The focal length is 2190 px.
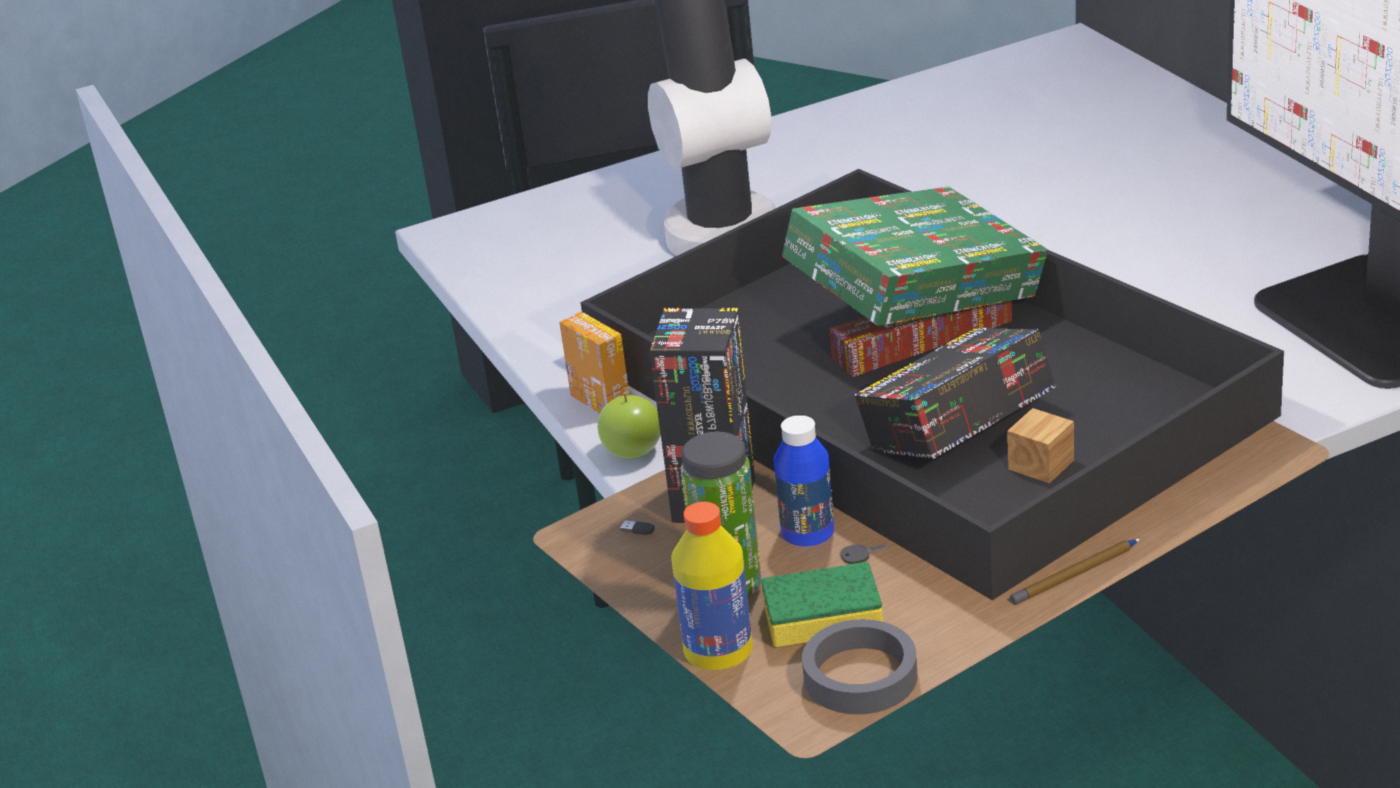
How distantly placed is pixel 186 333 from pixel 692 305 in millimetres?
551

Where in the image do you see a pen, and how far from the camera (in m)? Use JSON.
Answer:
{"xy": [1071, 571], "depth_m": 1.954}

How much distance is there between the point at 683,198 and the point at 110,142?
26.12 inches

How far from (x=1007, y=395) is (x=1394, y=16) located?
1.682 feet

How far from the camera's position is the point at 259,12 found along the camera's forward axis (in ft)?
18.57

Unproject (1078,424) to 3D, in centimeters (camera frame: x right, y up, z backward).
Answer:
(37.2, -3.0, -215.8)

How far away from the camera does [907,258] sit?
7.224 feet

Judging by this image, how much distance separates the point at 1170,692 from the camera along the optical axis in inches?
127.30

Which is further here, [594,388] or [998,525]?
[594,388]

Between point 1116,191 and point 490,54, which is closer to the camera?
point 1116,191

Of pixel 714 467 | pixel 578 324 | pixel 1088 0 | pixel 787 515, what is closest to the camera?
pixel 714 467

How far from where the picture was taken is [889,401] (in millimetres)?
2095

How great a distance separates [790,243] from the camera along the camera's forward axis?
2.27 meters

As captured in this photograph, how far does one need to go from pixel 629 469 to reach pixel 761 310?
0.32 meters

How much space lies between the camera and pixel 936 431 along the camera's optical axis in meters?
2.08

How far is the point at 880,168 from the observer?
2.67 m

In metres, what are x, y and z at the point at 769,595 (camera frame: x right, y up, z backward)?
(0.061, -0.177, -1.931)

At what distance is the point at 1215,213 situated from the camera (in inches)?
98.25
